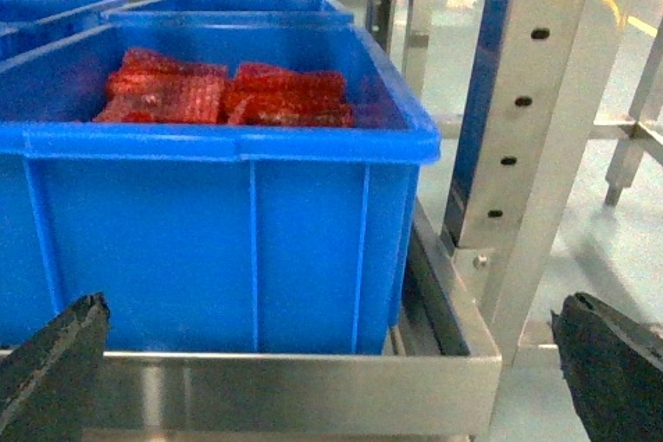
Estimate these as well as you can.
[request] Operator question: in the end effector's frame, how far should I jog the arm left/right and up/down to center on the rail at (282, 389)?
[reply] left 0.9 cm; down 22.7 cm
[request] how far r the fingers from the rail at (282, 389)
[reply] 28.3 cm
